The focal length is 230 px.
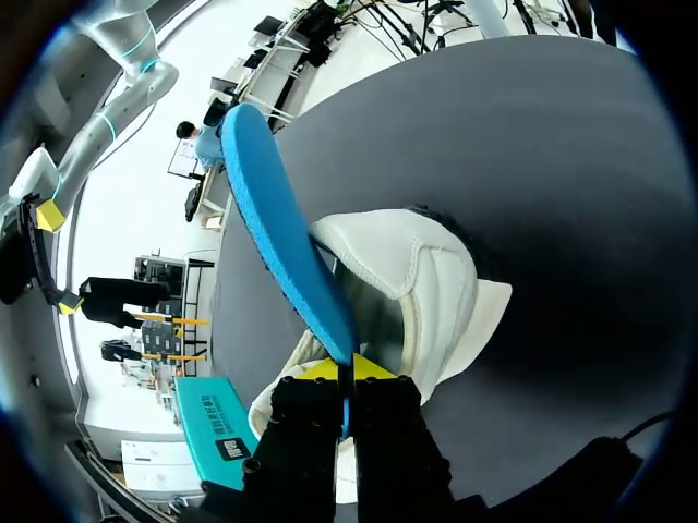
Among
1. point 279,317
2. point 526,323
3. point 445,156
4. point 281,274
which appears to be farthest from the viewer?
point 279,317

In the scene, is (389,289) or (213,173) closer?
(389,289)

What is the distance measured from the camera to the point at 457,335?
98mm

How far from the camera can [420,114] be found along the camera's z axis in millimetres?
204

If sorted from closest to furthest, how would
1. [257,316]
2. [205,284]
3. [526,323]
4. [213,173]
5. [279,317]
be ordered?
[526,323] → [279,317] → [257,316] → [213,173] → [205,284]

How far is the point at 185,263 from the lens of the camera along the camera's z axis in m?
2.06

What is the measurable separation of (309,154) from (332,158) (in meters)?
0.08

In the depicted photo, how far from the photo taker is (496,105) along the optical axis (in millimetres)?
141

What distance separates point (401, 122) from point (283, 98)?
375.6 centimetres

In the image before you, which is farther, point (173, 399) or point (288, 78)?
point (288, 78)

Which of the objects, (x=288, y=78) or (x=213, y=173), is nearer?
(x=213, y=173)

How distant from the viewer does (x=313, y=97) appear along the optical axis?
2.17 meters

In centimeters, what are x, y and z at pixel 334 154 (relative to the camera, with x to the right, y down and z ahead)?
(-1.8, -16.3, 30.4)

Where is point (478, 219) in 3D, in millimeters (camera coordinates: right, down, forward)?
(102, -37, 156)

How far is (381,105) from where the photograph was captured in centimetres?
25.0

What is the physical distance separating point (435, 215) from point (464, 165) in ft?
0.18

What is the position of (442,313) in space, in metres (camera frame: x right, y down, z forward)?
(0.043, 0.021, 0.095)

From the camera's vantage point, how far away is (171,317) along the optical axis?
1.62 meters

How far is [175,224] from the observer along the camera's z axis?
221.3 centimetres

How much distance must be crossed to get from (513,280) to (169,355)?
2854 mm

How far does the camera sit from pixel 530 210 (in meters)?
0.12

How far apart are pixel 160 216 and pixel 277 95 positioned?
8.111 feet

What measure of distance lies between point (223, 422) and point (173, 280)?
7.496 feet
